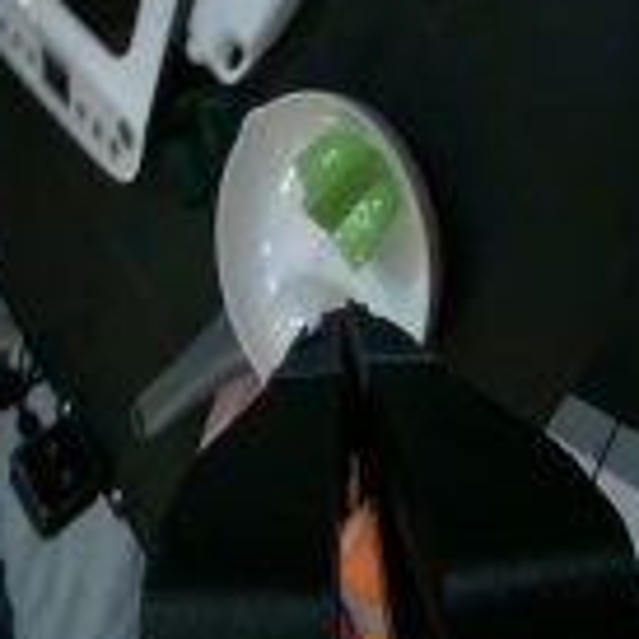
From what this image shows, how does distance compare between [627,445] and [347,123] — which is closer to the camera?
[627,445]

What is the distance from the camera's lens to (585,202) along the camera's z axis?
292 millimetres

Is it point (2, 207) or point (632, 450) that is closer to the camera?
point (632, 450)

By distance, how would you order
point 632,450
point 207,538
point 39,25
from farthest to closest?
point 39,25 → point 632,450 → point 207,538

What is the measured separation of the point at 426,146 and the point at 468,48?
0.124 ft

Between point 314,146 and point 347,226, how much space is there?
0.123 feet

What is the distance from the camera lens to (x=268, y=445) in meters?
0.094

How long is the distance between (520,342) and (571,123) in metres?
0.073

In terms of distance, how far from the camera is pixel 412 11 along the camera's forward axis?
322 millimetres

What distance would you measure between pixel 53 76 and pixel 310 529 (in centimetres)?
41.3

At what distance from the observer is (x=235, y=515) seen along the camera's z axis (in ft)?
0.266

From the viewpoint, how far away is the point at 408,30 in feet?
1.066

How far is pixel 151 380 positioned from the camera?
475 millimetres

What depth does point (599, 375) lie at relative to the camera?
300mm

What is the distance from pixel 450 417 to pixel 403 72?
9.87 inches

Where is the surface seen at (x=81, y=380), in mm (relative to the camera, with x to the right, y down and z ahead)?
(-170, 32, 523)

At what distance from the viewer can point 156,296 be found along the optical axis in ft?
1.502

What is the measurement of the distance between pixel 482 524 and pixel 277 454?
0.088 feet

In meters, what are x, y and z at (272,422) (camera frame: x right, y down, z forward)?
(-0.006, 0.010, 0.099)

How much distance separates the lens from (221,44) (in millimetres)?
365

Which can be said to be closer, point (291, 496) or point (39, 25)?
point (291, 496)

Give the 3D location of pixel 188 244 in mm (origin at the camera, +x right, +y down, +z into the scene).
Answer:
(-77, -33, 432)

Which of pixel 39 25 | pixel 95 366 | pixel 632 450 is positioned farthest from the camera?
pixel 95 366
